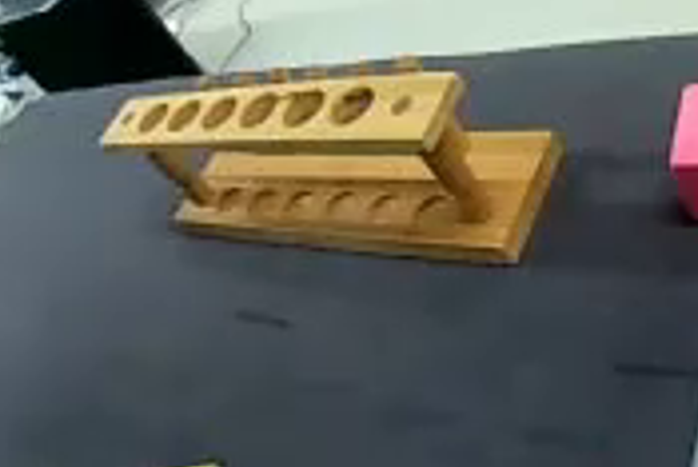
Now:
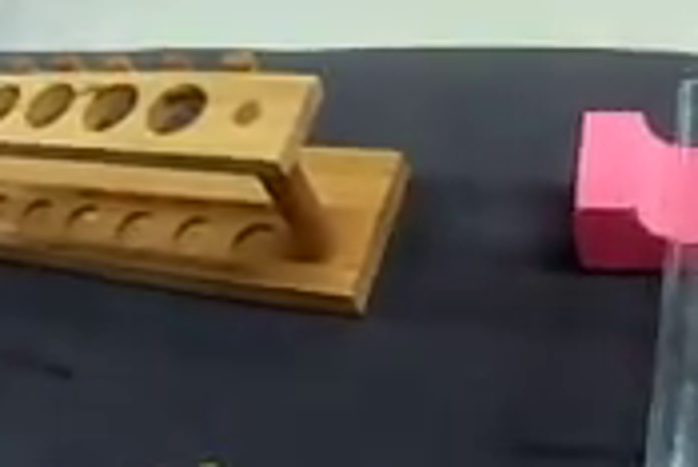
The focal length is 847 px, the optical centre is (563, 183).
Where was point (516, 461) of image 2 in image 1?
[619, 380]
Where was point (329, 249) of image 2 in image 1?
[486, 212]
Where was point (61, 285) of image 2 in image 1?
[282, 256]
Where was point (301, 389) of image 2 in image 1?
[460, 326]
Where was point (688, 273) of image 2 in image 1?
out of view
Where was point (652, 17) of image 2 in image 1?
out of view
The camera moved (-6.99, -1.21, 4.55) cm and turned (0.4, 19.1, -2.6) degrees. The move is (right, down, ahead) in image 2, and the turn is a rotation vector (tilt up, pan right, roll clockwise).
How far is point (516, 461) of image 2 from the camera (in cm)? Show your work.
Match in image 1: (619, 380)
Lens distortion: too large to triangulate
Depth: about 25.3 cm
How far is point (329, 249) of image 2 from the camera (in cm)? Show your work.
Match in image 1: (486, 212)
Lens distortion: too large to triangulate
Depth: about 29.5 cm
